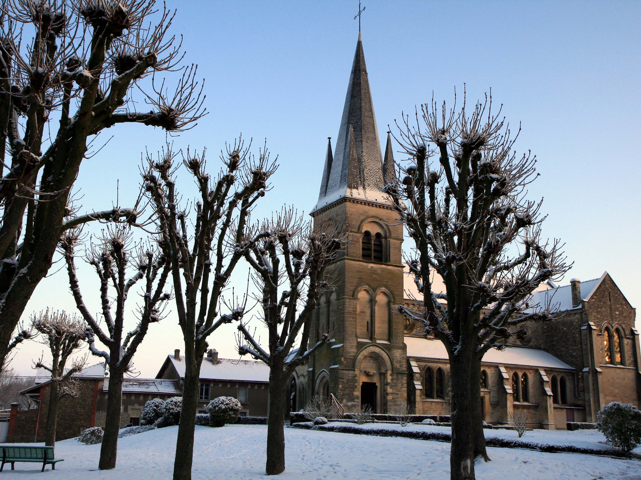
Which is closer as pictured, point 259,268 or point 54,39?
point 54,39

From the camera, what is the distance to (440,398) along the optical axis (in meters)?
34.5

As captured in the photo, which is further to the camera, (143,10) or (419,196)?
(419,196)

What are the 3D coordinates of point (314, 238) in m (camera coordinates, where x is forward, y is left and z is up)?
(15.80, 0.18, 0.03)

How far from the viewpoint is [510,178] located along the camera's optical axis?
13.4 meters

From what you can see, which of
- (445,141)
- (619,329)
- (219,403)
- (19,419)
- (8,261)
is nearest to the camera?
(8,261)

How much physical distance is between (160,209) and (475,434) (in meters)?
9.88

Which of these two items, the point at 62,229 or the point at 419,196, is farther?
the point at 419,196

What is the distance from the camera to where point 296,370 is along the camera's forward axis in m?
36.2

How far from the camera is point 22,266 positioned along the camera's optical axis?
7.18 m

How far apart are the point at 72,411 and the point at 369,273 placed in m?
21.1

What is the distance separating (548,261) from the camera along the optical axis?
48.1 ft

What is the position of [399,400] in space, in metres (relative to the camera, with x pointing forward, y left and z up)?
(33.12, -4.69, -9.57)

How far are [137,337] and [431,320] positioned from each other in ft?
28.4

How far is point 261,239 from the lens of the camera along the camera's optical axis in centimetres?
1626

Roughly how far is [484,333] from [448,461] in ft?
11.9

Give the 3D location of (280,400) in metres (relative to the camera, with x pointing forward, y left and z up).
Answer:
(14.42, 1.04, -4.16)

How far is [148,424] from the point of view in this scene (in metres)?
30.0

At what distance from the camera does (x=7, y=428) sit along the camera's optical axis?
34.4 m

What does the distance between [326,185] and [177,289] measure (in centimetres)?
2722

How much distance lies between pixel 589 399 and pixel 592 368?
7.24 ft

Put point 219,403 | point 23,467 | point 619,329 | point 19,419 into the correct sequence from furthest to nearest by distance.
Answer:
point 619,329 > point 19,419 > point 219,403 > point 23,467

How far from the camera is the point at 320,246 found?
15767 mm
